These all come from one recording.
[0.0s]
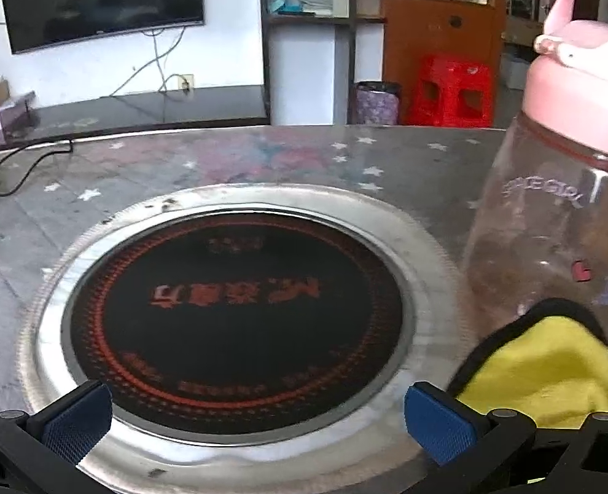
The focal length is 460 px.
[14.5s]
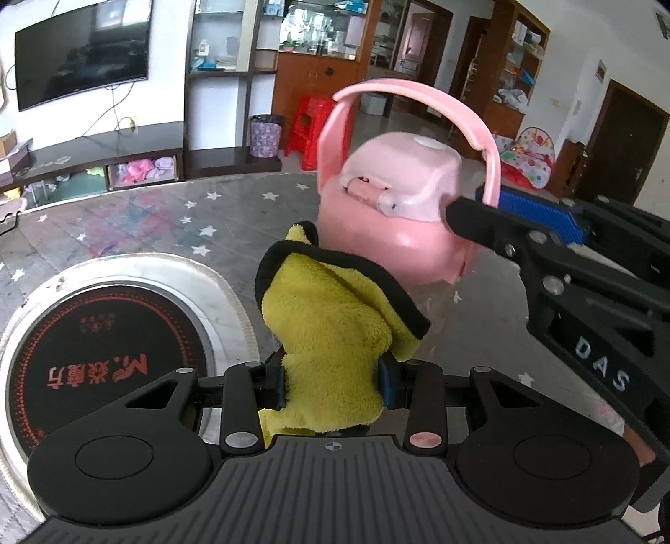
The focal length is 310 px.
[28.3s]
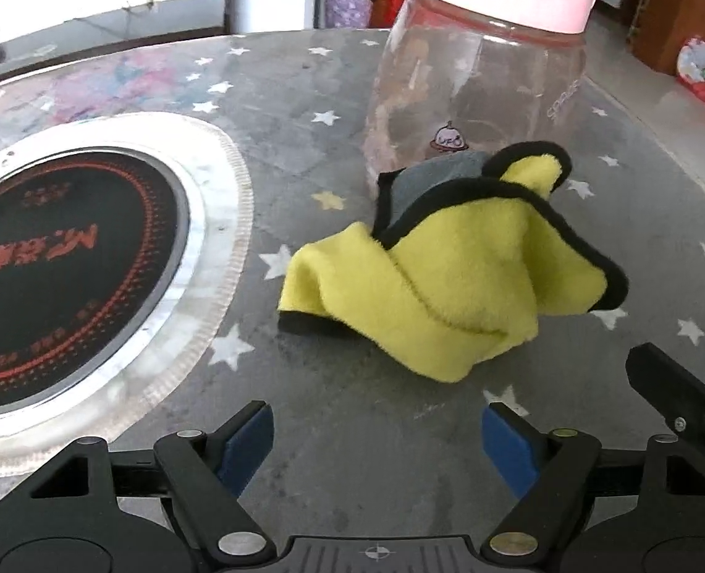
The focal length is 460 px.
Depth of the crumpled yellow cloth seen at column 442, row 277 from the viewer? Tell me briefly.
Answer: The crumpled yellow cloth seen at column 442, row 277 sits about 17 cm away.
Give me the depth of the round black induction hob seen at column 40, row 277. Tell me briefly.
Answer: Maybe 25 cm.
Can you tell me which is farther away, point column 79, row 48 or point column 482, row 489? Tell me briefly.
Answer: The more distant is point column 79, row 48.
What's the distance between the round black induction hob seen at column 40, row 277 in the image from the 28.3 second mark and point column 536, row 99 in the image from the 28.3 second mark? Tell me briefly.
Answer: Around 30 cm, point to point.
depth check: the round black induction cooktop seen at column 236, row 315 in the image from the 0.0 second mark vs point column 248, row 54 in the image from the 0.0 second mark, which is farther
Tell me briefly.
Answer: Point column 248, row 54 in the image from the 0.0 second mark lies farther out.
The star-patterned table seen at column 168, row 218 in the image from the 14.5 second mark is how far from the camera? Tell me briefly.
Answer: I'd say 40 cm.
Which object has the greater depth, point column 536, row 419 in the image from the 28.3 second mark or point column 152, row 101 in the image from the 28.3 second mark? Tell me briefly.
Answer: Farther: point column 152, row 101 in the image from the 28.3 second mark
